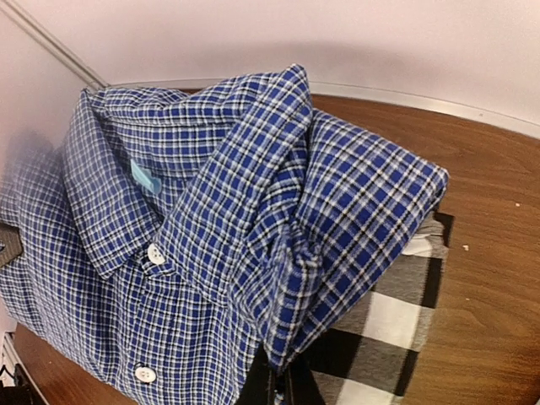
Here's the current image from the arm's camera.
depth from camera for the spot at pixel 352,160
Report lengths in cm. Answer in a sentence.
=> I'd estimate 9.0 centimeters.
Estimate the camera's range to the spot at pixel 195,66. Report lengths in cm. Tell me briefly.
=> Somewhere near 46.1 centimeters.
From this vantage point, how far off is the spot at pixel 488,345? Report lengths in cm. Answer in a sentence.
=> That's 20.8 centimeters.
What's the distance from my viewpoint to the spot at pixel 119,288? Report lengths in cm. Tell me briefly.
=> Looks like 13.8 centimeters.
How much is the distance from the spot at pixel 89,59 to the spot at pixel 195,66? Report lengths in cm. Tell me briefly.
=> roughly 32.1 centimeters
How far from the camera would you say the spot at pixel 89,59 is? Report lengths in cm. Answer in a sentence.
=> The depth is 52.7 centimeters.
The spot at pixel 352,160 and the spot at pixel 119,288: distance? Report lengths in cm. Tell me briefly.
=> Best guess: 13.7 centimeters.
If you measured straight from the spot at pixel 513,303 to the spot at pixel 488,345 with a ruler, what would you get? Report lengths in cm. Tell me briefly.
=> About 5.1 centimeters, straight-line.
